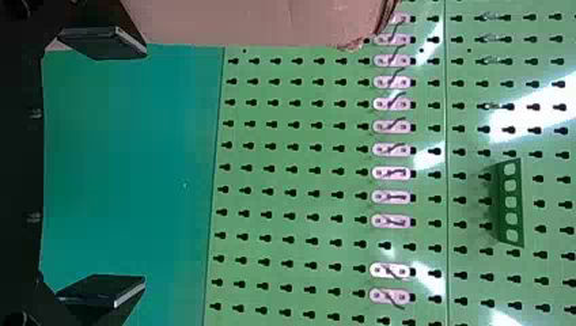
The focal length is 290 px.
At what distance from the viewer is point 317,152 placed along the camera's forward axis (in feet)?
2.402

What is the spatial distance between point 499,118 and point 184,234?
0.773 meters

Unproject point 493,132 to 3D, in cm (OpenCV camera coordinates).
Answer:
(48.9, -8.0, 69.6)

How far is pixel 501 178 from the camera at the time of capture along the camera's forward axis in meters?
0.658

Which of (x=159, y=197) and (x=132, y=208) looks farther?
(x=159, y=197)

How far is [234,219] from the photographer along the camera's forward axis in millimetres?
733

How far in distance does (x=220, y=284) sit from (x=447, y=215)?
22.55 inches

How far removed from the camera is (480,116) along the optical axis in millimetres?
703

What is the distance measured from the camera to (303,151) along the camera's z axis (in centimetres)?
73.8

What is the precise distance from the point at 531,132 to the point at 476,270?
35.6 centimetres

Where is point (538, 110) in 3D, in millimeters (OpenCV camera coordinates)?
(598, -132, 695)

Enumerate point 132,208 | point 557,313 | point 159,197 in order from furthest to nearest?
point 557,313, point 159,197, point 132,208

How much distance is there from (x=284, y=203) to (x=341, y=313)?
0.953 feet

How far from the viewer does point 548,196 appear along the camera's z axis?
0.667m

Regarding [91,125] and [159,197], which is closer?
[91,125]

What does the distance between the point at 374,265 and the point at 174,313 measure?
44.5 centimetres

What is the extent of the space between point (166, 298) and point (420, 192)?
59.8cm

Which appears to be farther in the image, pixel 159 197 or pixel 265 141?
pixel 265 141

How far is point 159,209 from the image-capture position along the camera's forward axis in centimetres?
54.0

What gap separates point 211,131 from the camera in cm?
73.3

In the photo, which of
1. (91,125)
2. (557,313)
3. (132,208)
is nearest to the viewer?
(91,125)

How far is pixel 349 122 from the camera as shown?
736 mm

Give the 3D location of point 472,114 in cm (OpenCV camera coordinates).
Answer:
(44.3, -12.4, 70.6)
